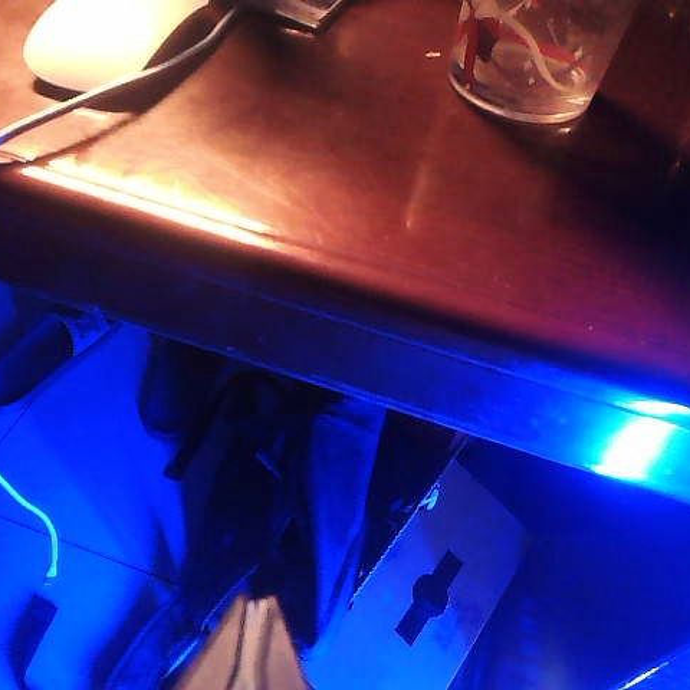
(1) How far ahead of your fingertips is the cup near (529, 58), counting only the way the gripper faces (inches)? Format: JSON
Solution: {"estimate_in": 10.1}
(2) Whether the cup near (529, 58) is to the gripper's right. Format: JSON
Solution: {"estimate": true}
